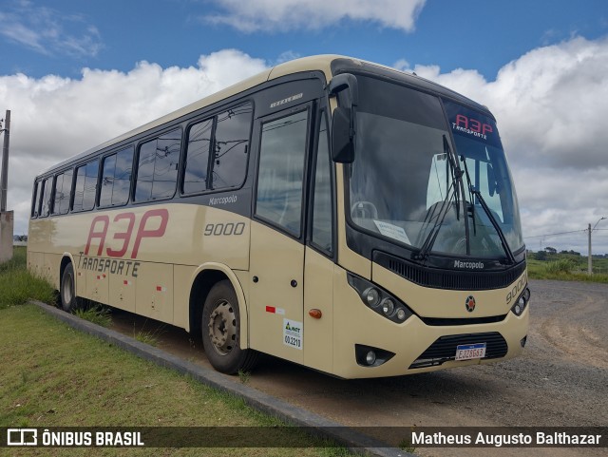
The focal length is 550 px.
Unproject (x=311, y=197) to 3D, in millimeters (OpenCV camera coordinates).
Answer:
(68, -297, 5227)

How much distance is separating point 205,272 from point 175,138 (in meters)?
2.35

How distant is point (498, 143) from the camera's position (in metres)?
6.29

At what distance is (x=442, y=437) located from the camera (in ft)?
14.7

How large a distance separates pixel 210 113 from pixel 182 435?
4290mm

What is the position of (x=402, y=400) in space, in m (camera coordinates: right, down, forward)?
(0.99, 1.73, 5.55)

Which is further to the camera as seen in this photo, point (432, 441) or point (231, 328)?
point (231, 328)

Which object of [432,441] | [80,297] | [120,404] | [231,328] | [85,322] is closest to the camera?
[432,441]

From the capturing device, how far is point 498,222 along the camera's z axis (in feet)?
18.5

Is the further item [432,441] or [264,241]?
[264,241]

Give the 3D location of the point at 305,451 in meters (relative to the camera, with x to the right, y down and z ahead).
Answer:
(0.01, 1.61, 3.97)

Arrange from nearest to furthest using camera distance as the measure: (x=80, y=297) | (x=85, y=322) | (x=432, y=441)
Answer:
(x=432, y=441) < (x=85, y=322) < (x=80, y=297)

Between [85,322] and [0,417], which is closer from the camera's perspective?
[0,417]

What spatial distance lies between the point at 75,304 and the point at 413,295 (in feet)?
30.3

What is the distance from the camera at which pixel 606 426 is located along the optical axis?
4.88 meters

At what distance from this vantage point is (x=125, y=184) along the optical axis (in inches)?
377

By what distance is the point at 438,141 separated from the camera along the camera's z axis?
5477 mm

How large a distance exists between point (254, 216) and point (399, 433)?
2.69 m

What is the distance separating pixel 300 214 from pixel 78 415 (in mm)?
2783

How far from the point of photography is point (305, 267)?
5113 mm

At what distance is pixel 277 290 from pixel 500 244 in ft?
7.44

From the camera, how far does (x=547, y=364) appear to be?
294 inches

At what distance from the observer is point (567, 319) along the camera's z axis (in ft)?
39.6
